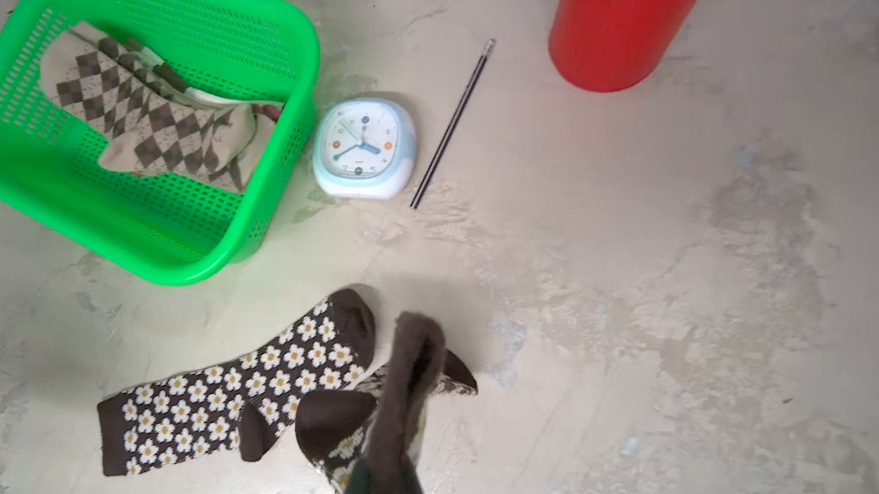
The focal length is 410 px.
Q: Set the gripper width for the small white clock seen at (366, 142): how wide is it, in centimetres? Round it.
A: 10 cm.
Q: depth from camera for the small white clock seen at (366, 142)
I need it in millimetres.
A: 418 mm.
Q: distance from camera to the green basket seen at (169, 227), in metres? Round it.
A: 0.47 m.
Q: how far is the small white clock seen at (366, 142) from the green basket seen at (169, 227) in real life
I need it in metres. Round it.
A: 0.24 m.
